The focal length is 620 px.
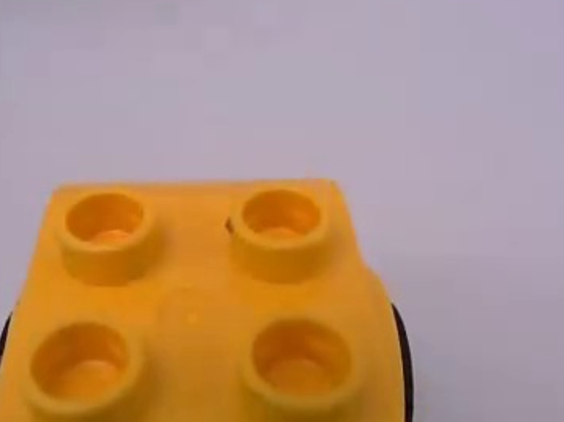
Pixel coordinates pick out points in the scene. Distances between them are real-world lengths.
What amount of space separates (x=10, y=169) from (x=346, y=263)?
0.122m

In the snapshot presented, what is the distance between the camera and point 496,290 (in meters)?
0.131

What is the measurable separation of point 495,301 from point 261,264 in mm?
79

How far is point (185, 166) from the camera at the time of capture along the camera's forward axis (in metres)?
0.156

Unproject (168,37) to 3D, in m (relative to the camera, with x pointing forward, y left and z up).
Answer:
(0.189, 0.035, 0.052)

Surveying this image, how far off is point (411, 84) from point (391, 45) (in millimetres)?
16

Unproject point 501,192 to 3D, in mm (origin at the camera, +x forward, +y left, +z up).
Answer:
(146, -49, 4)

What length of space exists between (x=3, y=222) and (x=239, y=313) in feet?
0.360

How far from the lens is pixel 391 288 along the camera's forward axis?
0.132m

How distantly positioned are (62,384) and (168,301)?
0.014 meters

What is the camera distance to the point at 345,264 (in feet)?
0.225

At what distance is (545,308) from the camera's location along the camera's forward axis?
0.419 feet

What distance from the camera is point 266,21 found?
189mm

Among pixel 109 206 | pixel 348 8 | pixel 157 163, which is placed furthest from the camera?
pixel 348 8

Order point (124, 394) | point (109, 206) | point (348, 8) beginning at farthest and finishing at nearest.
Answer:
point (348, 8)
point (109, 206)
point (124, 394)

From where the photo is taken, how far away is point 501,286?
131 mm

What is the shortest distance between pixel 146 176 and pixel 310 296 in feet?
0.327

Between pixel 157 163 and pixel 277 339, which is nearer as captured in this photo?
pixel 277 339

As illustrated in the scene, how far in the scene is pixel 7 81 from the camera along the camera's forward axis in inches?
7.18

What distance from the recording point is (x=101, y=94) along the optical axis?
0.175m

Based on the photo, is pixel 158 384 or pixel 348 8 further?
pixel 348 8

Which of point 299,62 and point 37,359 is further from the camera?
point 299,62

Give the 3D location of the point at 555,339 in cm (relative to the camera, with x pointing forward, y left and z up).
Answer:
(12.4, -5.2, -2.5)
